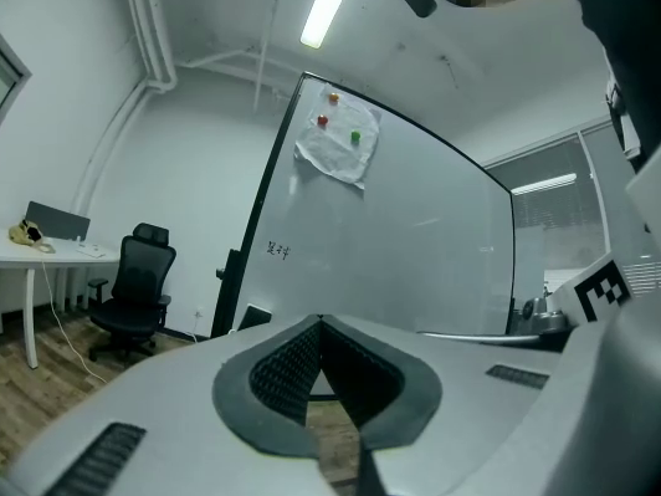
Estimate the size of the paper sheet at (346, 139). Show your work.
Physical size ≈ 20.6 cm
Opposite edges: (307, 120), (373, 153)
Size in pixels = √((373 - 307)² + (153 - 120)²) = 74 px
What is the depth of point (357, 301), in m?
0.432
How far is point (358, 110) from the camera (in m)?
0.530
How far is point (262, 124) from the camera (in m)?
2.204
